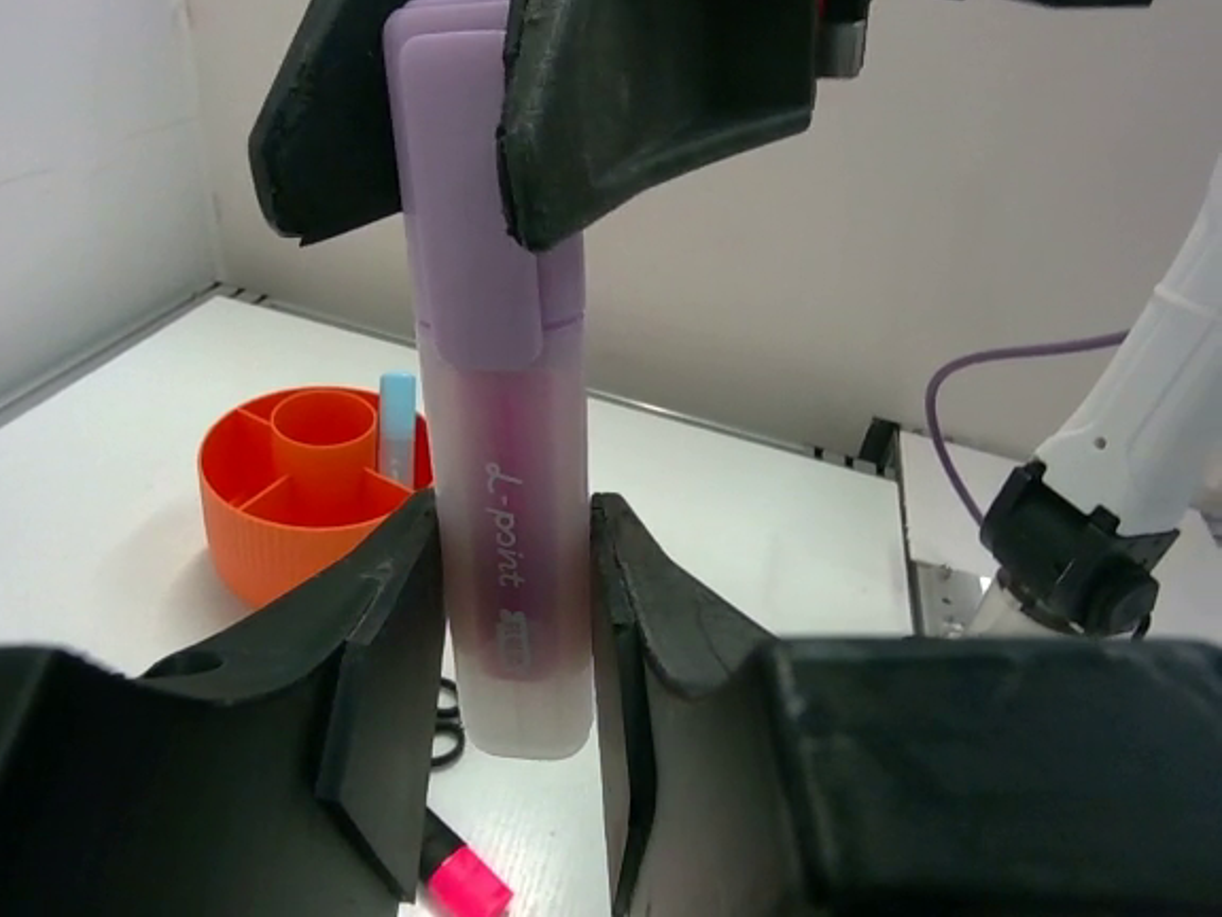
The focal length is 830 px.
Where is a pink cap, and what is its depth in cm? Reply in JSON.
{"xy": [465, 886], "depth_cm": 38.2}
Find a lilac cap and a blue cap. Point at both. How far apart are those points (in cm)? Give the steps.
Lilac cap: pixel (489, 296), depth ≈ 10.8 cm
Blue cap: pixel (399, 385), depth ≈ 54.4 cm
Offset across the image ≈ 9.0 cm
Depth offset = 54.4 − 10.8 = 43.6 cm
Distance = √(offset across the image² + depth offset²) = √(9.0² + 43.6²) = 44.5 cm
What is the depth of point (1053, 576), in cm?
45.5
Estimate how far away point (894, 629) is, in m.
0.587
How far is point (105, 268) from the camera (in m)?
0.777
